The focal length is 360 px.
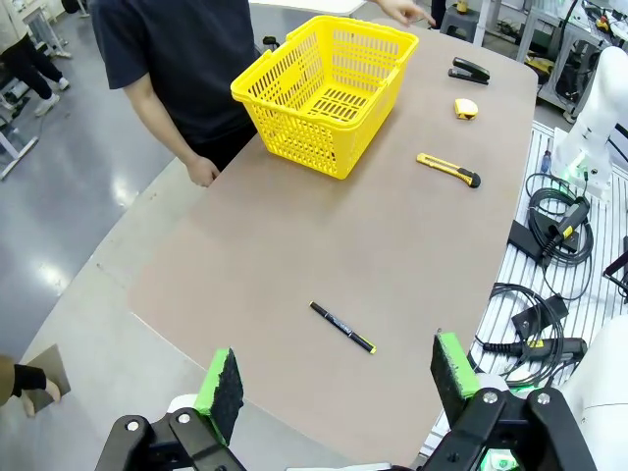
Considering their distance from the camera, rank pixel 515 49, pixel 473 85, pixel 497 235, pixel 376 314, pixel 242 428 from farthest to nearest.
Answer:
pixel 515 49 → pixel 242 428 → pixel 473 85 → pixel 497 235 → pixel 376 314

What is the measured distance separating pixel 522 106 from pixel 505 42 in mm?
2208

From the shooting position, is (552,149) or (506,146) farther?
(552,149)

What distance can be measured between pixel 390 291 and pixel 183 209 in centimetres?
148.1

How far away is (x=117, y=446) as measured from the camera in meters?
0.069

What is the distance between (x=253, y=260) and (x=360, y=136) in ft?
0.975

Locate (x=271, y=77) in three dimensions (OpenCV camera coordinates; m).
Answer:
(-0.084, -0.334, 0.675)

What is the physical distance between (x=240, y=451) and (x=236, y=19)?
142.5cm

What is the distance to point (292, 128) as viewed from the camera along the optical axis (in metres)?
0.611

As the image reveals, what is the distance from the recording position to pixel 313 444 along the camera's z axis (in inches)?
46.31

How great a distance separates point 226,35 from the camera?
741 mm

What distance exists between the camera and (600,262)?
72.7 cm

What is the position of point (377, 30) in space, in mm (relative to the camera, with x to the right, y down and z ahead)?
(143, -461, 683)

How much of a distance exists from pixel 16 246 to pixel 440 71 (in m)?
2.594

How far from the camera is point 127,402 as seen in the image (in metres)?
1.307

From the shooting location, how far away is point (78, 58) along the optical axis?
3.002 meters

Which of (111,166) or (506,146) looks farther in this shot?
(111,166)

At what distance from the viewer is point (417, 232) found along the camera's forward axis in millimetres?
645

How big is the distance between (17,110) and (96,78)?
42.27 inches

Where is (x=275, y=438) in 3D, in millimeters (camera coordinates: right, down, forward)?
(-141, 750, 1197)

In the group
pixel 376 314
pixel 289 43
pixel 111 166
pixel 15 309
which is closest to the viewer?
pixel 376 314

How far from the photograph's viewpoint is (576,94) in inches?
70.95

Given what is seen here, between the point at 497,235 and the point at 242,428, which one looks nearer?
the point at 497,235
